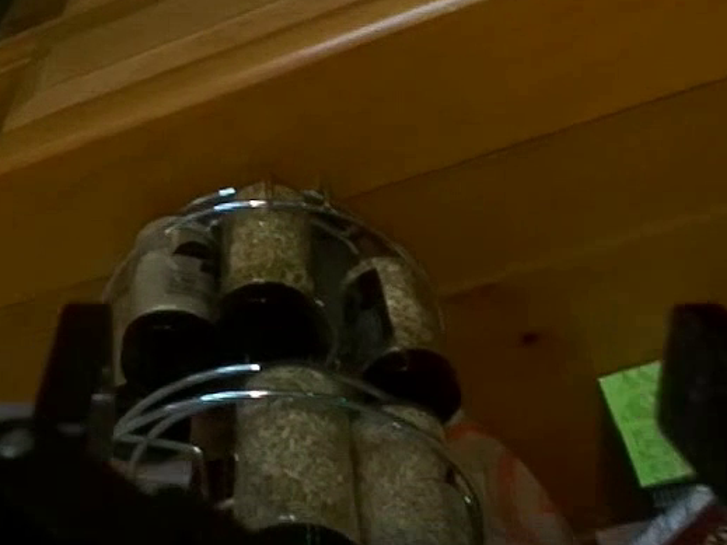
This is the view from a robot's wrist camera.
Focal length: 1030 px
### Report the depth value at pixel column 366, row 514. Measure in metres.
Roughly 0.362 m.

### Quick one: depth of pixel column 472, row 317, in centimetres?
It's roughly 58.0 cm from the lens.

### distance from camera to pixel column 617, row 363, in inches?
About 23.8 in.

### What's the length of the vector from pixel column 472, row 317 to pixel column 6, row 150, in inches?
It's about 10.5 in.

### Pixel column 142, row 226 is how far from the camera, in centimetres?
Its depth is about 53.1 cm.

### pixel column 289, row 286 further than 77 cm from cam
no

